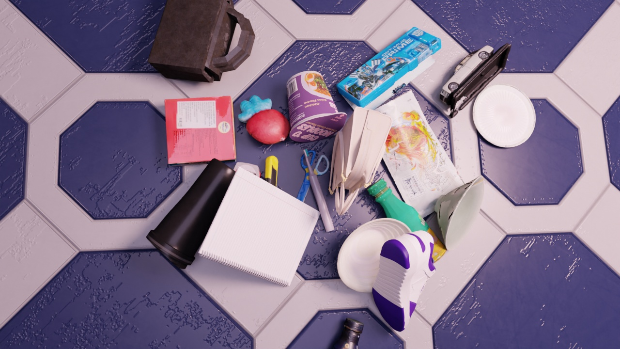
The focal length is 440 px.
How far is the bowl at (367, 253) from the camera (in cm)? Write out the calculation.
Edges: (392, 218), (347, 287)
Physical size ≈ 17.4 cm
Apparent size = √((392 - 347)² + (287 - 218)²) = 82 px
Distance from the camera = focal length · physical size / apparent size = 440 · 17.4 / 82 = 93.4 cm
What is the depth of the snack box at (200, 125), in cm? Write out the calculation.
Edges: (165, 129), (234, 129)
Physical size ≈ 15.0 cm
Apparent size = 234 - 165 = 69 px
Distance from the camera = focal length · physical size / apparent size = 440 · 15.0 / 69 = 95.7 cm
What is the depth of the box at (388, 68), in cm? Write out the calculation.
Edges: (347, 102), (434, 36)
Physical size ≈ 25.4 cm
Apparent size = √((434 - 347)² + (102 - 36)²) = 109 px
Distance from the camera = focal length · physical size / apparent size = 440 · 25.4 / 109 = 102.5 cm
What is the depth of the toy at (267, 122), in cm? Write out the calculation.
Edges: (244, 100), (279, 142)
Physical size ≈ 12.0 cm
Apparent size = √((279 - 244)² + (142 - 100)²) = 55 px
Distance from the camera = focal length · physical size / apparent size = 440 · 12.0 / 55 = 96.0 cm
